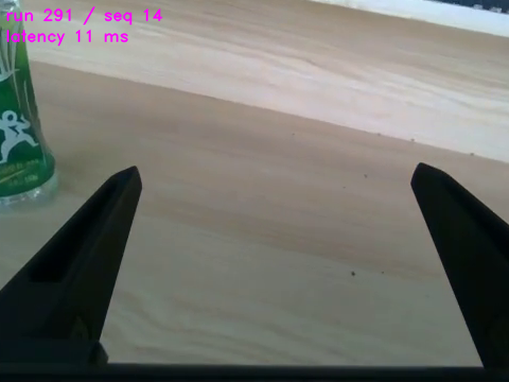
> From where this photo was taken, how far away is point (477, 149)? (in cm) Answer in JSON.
{"value_cm": 48.2}
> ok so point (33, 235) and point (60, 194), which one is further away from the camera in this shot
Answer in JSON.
{"value": "point (60, 194)"}
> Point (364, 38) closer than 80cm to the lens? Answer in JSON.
{"value": true}
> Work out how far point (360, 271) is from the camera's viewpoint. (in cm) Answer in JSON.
{"value_cm": 28.0}
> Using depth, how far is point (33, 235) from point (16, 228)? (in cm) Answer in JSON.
{"value_cm": 1.5}
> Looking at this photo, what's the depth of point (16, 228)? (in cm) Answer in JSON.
{"value_cm": 25.7}
